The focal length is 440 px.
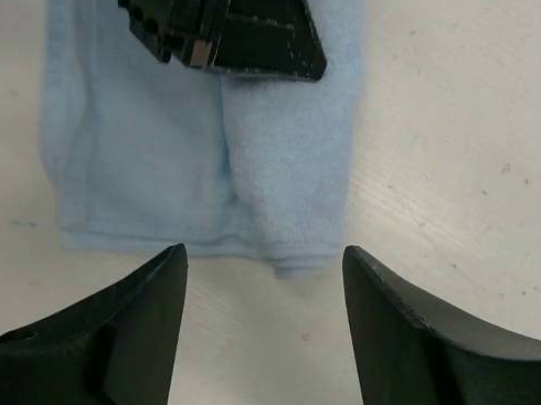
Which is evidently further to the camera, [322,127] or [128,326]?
[322,127]

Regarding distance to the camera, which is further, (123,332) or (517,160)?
(517,160)

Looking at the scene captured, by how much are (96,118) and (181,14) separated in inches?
5.25

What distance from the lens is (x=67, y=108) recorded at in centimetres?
26.0

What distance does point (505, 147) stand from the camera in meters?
0.27

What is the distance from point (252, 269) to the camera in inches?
10.29

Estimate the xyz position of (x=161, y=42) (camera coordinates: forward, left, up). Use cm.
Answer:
(15.7, 3.9, 5.8)

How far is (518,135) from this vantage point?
0.27 meters

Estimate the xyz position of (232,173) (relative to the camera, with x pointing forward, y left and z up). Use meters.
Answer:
(0.234, 0.020, 0.015)

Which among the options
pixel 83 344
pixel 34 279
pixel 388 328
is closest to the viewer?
pixel 83 344

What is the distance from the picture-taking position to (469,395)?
0.06m

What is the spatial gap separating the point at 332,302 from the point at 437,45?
0.17 metres

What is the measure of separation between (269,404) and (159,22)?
217 mm

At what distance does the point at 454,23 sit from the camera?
26.7 cm

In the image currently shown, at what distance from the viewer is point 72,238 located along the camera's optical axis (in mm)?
259

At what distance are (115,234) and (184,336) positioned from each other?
0.07m

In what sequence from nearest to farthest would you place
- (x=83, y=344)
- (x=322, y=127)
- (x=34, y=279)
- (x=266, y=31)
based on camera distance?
(x=83, y=344)
(x=266, y=31)
(x=322, y=127)
(x=34, y=279)

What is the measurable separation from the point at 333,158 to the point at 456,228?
96 millimetres

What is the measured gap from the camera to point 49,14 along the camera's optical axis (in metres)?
0.26

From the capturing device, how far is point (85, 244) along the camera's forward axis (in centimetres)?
25.9

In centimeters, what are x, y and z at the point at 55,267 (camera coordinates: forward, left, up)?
(25.8, 12.9, -3.9)

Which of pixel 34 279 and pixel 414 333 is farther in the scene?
pixel 34 279

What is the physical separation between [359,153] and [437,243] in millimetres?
73
